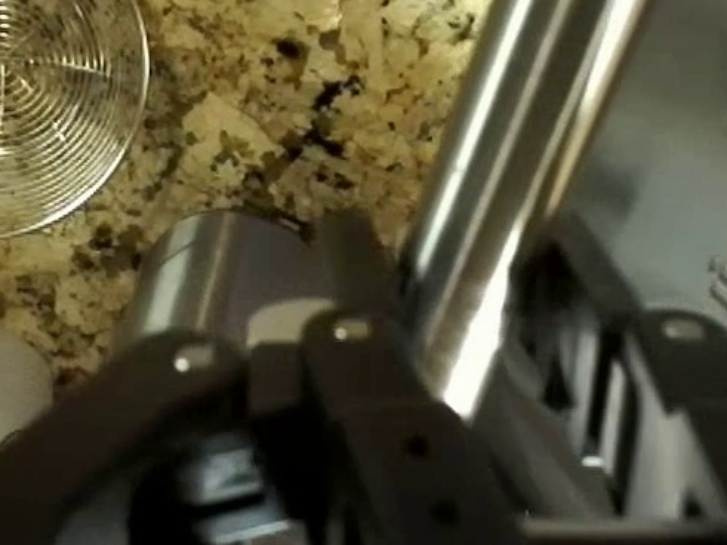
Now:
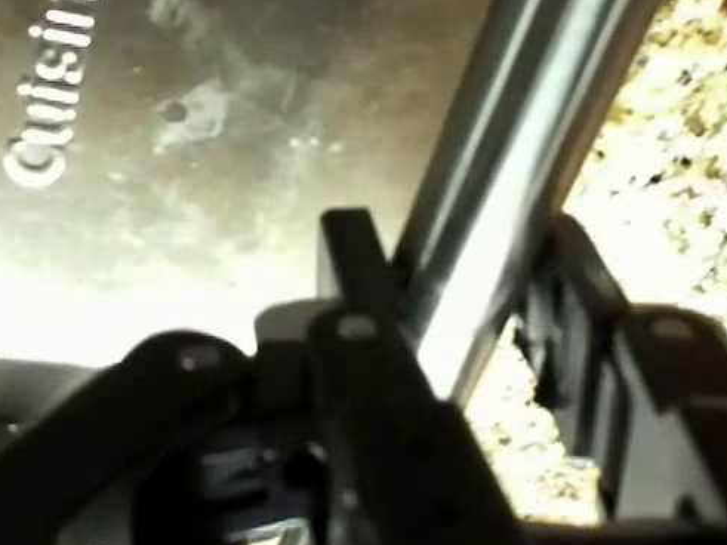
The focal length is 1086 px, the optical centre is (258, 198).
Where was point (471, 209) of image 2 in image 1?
moved
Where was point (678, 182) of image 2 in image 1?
out of view
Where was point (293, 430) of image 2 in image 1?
on the gripper
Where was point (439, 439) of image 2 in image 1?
on the gripper
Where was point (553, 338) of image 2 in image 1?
on the gripper
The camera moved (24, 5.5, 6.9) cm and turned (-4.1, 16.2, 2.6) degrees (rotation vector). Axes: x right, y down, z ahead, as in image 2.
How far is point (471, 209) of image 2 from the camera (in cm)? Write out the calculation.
Same point in image 1: it moved, so can't triangulate
Estimated depth ≈ 15.0 cm
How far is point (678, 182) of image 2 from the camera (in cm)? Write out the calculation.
Same point in image 1: out of view, so can't triangulate
Estimated depth ≈ 56.0 cm
